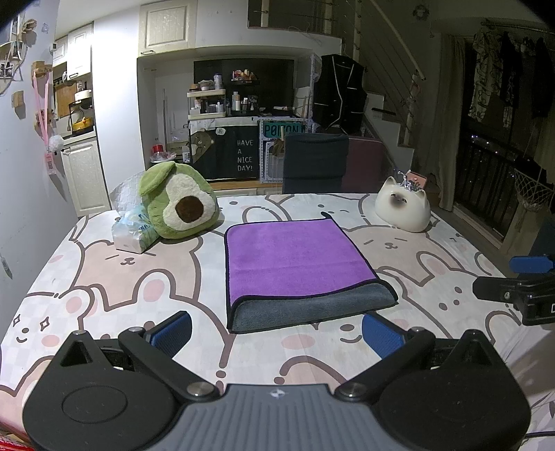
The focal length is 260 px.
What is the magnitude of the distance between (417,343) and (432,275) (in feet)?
1.69

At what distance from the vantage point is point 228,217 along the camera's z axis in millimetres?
682

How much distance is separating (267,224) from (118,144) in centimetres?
195.7

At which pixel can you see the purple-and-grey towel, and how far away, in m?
[295, 261], 0.528 m

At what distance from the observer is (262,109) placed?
2.20m

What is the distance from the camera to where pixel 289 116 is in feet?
7.05

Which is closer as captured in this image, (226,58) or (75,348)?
(75,348)

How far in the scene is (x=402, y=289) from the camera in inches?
18.35

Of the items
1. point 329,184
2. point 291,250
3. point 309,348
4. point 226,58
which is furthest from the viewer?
point 226,58

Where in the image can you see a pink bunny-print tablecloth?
(104, 277)

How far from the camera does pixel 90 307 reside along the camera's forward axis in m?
0.39

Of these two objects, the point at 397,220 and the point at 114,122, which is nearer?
the point at 397,220

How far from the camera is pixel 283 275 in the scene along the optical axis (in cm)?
48.7

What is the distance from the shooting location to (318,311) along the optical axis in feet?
1.32

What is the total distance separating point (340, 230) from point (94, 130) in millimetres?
2281

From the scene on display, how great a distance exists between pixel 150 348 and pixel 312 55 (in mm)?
2304

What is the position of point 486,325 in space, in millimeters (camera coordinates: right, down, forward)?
(417, 143, 375)

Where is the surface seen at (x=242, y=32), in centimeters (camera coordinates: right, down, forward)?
(-26.0, -170.5, 144.3)

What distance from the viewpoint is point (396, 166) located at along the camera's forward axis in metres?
2.37
